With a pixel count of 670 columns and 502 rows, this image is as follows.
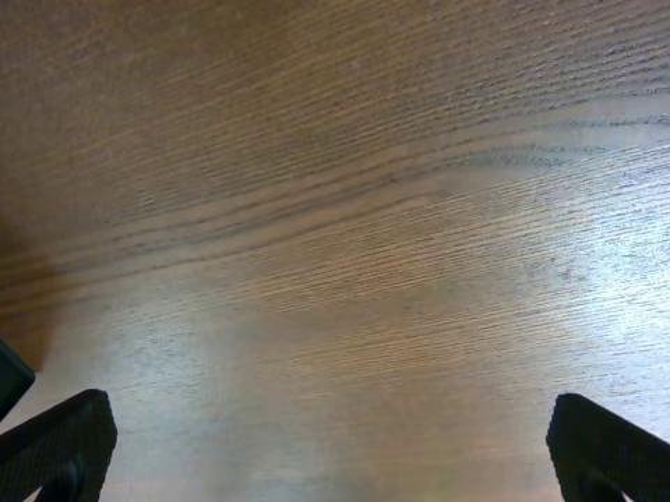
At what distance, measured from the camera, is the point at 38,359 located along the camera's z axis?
277 mm

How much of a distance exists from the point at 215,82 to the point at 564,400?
0.523ft

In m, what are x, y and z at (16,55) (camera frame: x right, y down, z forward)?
(-0.129, -0.079, 0.179)

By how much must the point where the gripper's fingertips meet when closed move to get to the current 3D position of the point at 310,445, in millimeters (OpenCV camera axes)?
(-15, 91, 198)

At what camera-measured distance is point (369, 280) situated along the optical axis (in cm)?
21.9

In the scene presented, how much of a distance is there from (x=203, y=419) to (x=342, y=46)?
23.9 cm

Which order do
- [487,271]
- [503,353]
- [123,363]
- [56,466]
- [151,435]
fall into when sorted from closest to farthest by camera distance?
[56,466]
[487,271]
[503,353]
[123,363]
[151,435]

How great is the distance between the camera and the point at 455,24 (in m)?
0.158

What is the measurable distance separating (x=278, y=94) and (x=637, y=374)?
0.736ft

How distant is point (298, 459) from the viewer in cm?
30.3

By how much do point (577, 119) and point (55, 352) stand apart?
301 millimetres

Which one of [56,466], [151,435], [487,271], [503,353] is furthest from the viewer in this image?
[151,435]

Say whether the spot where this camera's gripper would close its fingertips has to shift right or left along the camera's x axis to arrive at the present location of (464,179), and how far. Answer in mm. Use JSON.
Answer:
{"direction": "right", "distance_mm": 54}

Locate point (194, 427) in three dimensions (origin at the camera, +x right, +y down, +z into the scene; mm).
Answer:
(-92, 116, 296)

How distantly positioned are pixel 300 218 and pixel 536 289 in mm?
115

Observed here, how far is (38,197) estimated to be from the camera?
0.214 meters

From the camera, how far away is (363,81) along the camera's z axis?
17.1 centimetres

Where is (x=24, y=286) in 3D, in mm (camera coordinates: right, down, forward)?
(-171, 20, 246)

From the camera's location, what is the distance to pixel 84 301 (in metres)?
0.247

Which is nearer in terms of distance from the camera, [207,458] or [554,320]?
[554,320]

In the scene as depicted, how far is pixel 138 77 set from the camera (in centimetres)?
17.9

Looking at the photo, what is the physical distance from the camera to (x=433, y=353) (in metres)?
0.240

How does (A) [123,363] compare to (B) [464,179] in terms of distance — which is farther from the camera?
(A) [123,363]

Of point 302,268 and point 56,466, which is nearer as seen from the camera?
point 56,466

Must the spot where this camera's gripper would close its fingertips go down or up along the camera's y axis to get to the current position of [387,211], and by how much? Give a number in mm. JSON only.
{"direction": "up", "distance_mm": 52}

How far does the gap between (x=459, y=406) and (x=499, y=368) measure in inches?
1.41

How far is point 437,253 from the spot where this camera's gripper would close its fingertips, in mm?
127
